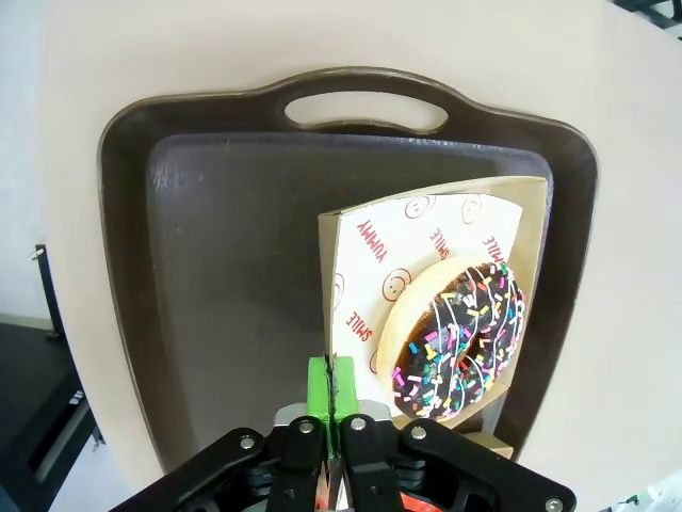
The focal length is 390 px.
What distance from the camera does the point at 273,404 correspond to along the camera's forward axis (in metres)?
0.257

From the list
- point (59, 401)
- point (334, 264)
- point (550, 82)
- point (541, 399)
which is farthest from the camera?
point (59, 401)

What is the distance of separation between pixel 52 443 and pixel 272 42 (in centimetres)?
120.2

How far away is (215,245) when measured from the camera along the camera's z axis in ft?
0.714

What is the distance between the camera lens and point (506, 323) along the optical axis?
0.189 m

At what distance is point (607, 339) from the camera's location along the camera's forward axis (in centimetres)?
26.9

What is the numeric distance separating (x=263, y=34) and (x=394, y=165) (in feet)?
0.344

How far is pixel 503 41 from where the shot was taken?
19.1 centimetres

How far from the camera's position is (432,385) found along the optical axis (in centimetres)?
18.0

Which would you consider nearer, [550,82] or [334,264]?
[334,264]

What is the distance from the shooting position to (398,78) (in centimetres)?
16.3

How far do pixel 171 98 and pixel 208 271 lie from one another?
103 millimetres

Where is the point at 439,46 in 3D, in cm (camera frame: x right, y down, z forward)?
(5.7, -12.2, 19.1)

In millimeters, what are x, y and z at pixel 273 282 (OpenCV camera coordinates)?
(-40, 13, 228)

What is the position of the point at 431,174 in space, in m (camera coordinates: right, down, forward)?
(0.052, -0.049, 0.213)

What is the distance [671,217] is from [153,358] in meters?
0.417

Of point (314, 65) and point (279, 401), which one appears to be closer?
point (314, 65)

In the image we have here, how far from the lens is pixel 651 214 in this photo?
9.21 inches

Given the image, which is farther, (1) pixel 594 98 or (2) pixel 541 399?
(2) pixel 541 399

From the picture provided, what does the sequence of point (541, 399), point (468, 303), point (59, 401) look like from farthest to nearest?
point (59, 401) > point (541, 399) > point (468, 303)

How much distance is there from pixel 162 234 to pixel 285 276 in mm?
79

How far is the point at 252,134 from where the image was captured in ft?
0.652

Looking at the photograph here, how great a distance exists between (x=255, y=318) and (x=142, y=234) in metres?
0.087
